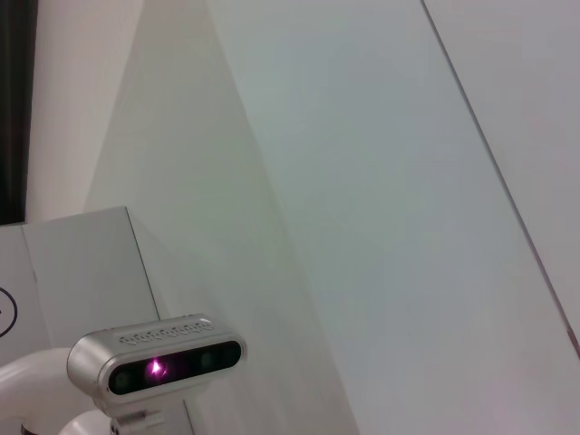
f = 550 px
Between the spot at pixel (289, 32) and the spot at pixel (159, 176), what's the distance? Measure in meters. 0.73
Measure how far the spot at pixel (163, 253) and the spot at pixel (35, 240) are from each other. Measure in meters. 0.42
Please give distance of the spot at pixel (235, 177) from the spot at pixel (162, 21). Measure in meters. 0.46
What depth would a depth sensor at the camera report for the spot at pixel (159, 176)? Measure in meters. 1.42
How far does the spot at pixel (304, 100) lie from the point of view of this shot? Measure in meters. 0.79
How much distance separates the camera from the spot at pixel (35, 240)? Measure in meters. 1.61
